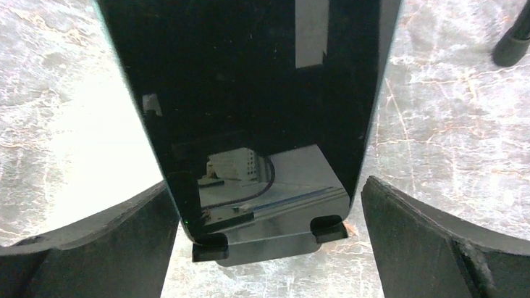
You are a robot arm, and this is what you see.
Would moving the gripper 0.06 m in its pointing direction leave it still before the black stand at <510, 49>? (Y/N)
Y
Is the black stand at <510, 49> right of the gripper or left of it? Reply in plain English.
In the photo, the black stand at <510, 49> is found to the right of the gripper.
